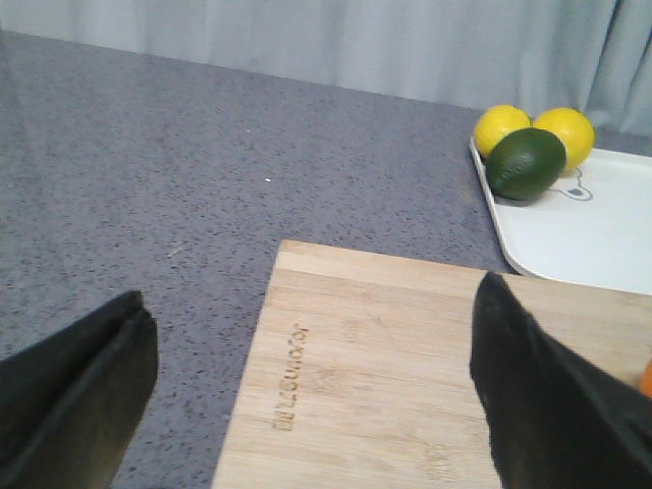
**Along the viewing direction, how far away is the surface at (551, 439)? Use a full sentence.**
From the lens, the surface at (551, 439) is about 7.9 centimeters away.

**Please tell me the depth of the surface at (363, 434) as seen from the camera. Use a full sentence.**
The surface at (363, 434) has a depth from the camera of 25.8 centimeters.

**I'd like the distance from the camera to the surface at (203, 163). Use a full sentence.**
The estimated depth of the surface at (203, 163) from the camera is 48.9 centimeters.

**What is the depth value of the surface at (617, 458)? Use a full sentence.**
The surface at (617, 458) appears at a camera distance of 6.5 centimeters.

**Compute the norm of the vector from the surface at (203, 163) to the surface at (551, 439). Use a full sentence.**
Measured in 3D, the distance from the surface at (203, 163) to the surface at (551, 439) is 44.8 centimeters.

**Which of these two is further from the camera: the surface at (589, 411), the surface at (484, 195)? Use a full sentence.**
Comparing the surface at (589, 411) with the surface at (484, 195), the object at greater depth is the surface at (484, 195).

